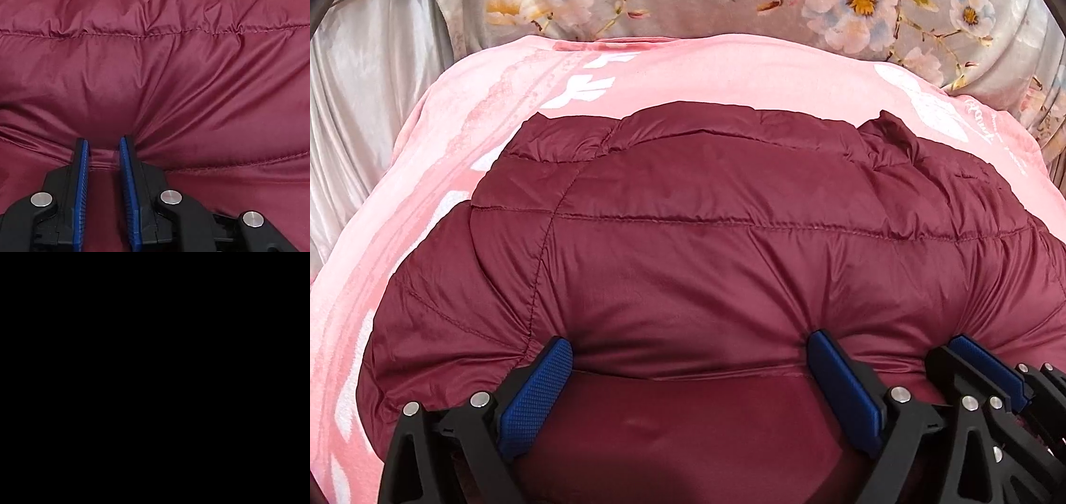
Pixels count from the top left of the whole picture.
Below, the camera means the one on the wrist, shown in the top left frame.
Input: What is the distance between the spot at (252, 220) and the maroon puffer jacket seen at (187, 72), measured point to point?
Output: Around 69mm.
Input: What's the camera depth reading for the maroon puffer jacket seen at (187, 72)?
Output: Around 117mm.
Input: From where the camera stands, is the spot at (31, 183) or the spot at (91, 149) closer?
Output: The spot at (31, 183).
